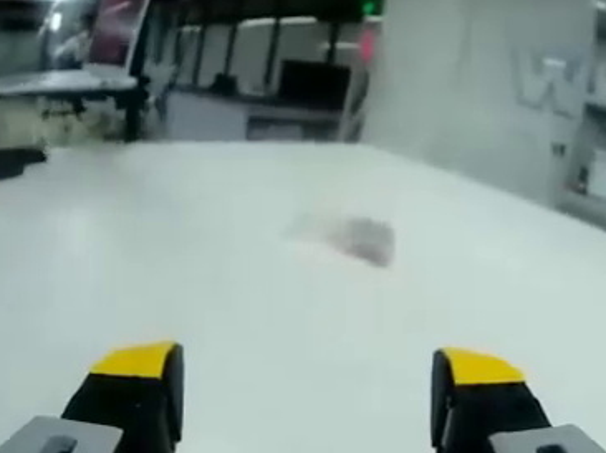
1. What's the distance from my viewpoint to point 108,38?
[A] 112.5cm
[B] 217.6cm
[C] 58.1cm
C
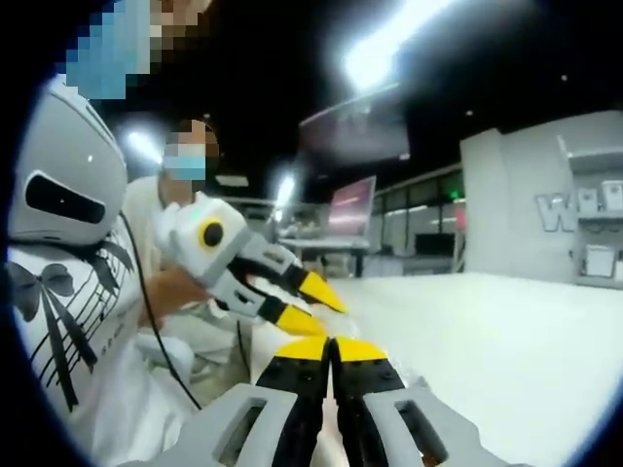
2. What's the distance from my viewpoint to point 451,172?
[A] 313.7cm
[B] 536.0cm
A
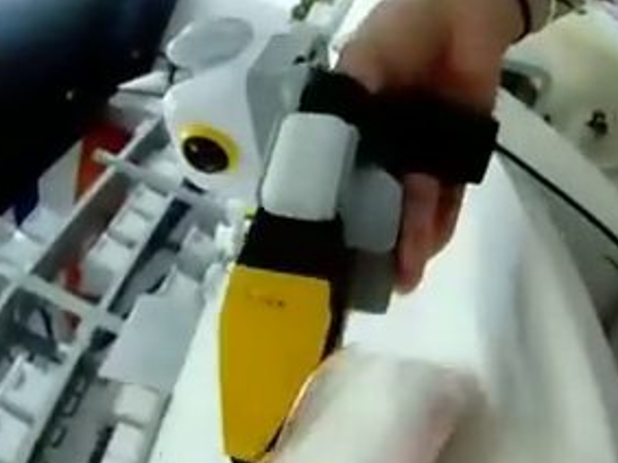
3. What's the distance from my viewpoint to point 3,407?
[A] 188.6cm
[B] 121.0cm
A
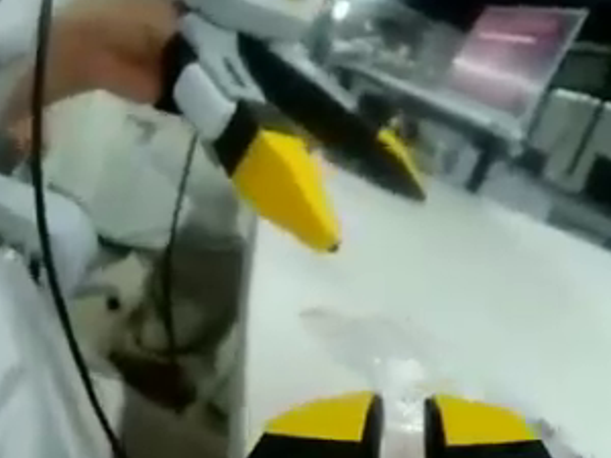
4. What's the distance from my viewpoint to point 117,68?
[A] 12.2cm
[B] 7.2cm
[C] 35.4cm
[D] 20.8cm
D
